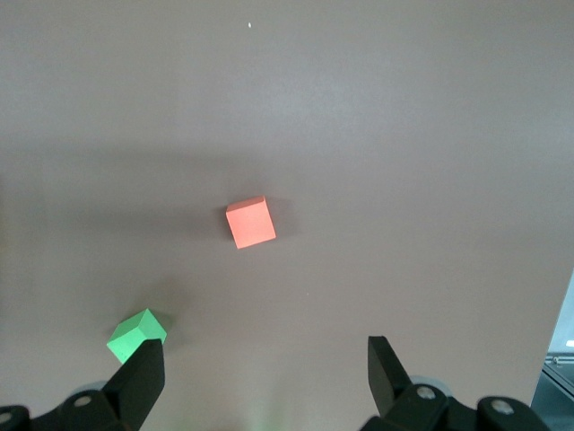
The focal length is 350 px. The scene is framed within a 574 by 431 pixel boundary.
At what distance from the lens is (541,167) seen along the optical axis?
622 mm

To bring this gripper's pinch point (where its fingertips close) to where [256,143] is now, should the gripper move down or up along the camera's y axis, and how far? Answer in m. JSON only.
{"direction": "up", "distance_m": 0.178}

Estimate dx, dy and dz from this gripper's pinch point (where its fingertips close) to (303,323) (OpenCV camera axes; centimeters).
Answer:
(3.8, 14.1, 48.8)

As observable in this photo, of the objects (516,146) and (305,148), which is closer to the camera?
(305,148)

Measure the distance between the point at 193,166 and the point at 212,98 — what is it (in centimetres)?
11.0

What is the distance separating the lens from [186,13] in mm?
502

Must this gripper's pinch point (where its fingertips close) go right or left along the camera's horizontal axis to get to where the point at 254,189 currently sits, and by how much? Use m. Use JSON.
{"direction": "left", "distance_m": 0.047}

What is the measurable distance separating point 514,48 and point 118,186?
68.2 cm

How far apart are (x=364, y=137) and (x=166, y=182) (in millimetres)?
332

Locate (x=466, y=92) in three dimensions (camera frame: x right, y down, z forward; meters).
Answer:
(0.297, -0.207, 0.575)

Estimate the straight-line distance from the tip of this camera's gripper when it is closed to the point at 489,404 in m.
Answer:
0.095

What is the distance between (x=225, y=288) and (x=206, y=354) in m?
0.139

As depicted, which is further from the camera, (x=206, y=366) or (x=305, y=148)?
(x=206, y=366)

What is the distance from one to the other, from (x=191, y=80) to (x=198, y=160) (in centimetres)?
12.1

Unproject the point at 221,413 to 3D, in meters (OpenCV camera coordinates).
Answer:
(-0.133, 0.389, 0.683)

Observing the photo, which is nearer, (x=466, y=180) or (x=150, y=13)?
(x=150, y=13)

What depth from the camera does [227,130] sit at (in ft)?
1.803

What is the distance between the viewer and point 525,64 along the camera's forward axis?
57.2cm

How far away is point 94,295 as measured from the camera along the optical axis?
1.944 ft

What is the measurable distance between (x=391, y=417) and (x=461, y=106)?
1.978 feet

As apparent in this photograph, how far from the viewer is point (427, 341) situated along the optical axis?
69.3 centimetres

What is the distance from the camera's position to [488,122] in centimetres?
59.1

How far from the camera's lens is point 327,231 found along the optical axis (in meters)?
0.610

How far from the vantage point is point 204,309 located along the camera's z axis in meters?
0.623

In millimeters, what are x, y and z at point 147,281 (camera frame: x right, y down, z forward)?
(-244, 111, 597)
